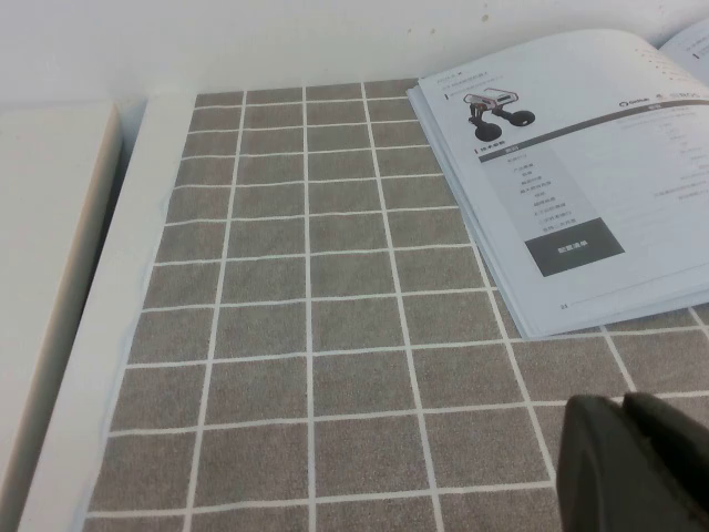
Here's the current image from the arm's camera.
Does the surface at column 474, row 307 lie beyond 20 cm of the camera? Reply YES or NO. YES.
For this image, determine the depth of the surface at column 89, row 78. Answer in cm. It's about 55.0 cm away.
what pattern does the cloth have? it has a grid of thin white lines on a grey-brown background.
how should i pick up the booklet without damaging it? grip several pages together, gently
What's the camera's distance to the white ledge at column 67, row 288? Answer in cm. Around 39.5 cm.
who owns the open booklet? i can't tell who it belongs to from the photo.
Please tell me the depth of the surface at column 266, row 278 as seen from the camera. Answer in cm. I'd say 38.4 cm.
